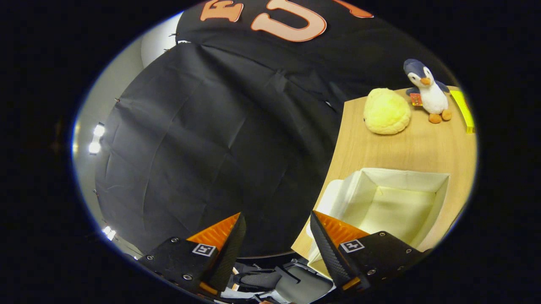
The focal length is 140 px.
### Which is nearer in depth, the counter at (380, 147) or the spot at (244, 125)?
the counter at (380, 147)

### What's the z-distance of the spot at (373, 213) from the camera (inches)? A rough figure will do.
10 in

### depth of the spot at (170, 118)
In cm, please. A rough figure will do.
57 cm

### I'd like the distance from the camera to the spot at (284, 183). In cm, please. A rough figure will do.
83 cm

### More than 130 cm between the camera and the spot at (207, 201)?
nope

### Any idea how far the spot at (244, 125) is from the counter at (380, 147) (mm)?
645 mm

